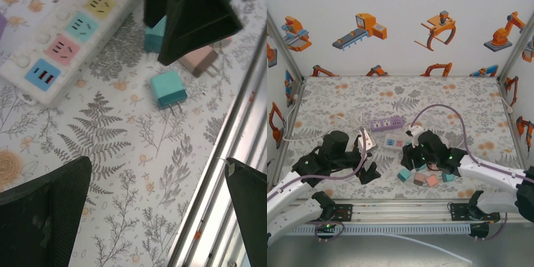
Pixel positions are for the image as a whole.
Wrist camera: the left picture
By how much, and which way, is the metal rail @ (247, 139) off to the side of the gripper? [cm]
13.9 right
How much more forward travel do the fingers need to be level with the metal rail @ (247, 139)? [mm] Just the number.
129
